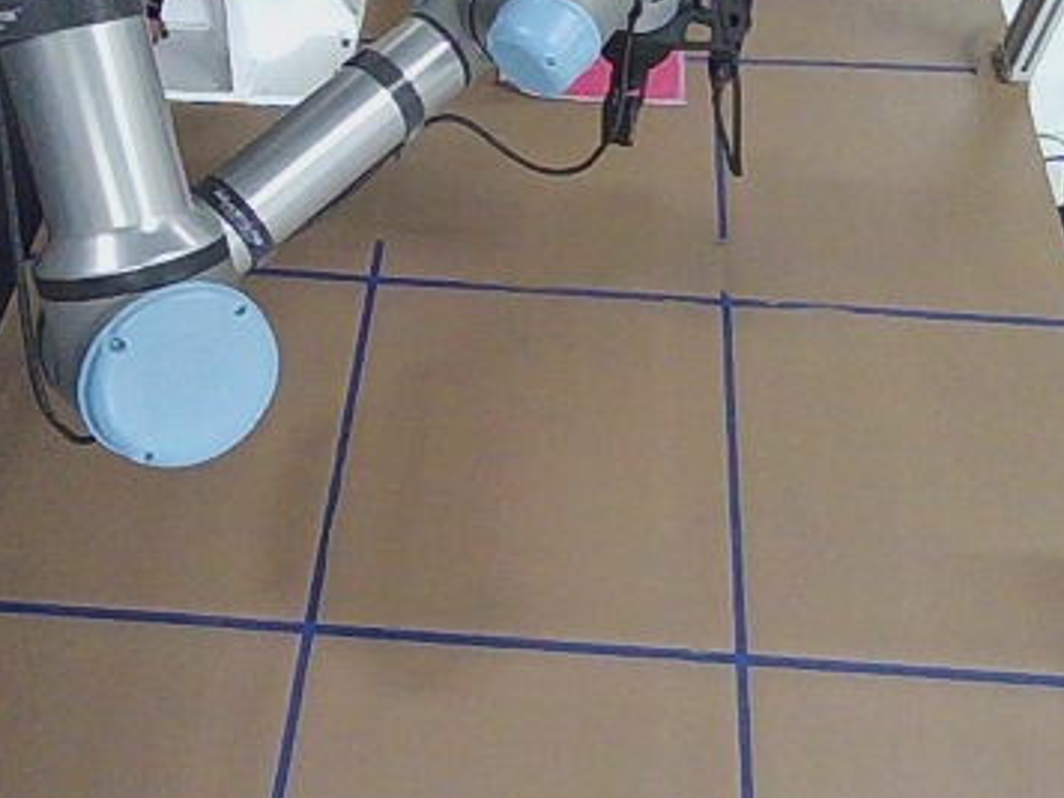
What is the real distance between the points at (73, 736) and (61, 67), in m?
0.64
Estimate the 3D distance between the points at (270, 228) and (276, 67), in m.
0.67
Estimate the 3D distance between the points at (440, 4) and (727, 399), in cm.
51.7
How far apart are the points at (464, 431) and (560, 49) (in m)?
0.47
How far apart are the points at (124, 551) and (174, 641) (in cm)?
11.0
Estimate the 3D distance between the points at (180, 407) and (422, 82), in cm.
35.4
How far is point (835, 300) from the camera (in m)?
1.24
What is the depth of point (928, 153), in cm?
137.1
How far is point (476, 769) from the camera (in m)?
0.95
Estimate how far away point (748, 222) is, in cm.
130.4
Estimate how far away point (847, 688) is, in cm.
99.2
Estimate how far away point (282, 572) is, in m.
1.05
